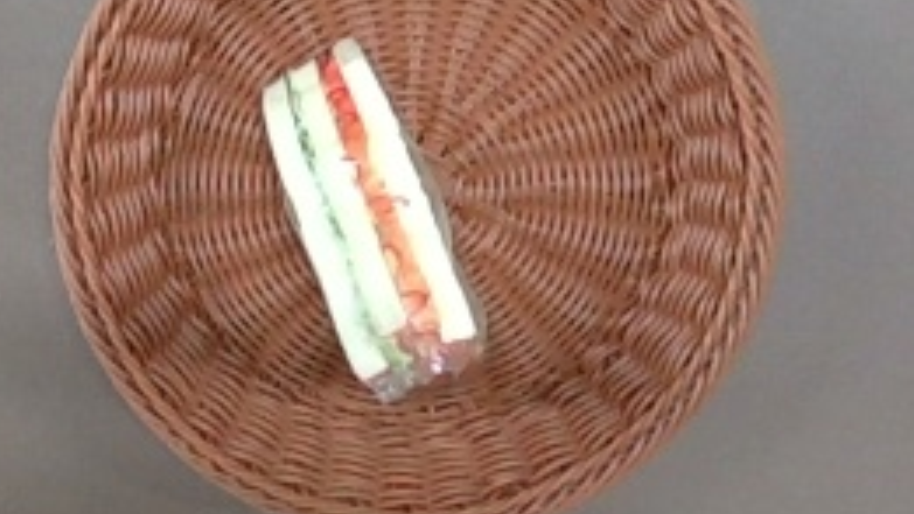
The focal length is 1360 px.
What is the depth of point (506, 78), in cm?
57.0
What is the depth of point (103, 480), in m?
0.637
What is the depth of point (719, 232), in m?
0.557
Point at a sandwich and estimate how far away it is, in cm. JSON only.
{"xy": [372, 225], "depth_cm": 51.1}
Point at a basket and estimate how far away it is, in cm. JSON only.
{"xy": [618, 75], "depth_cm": 57.5}
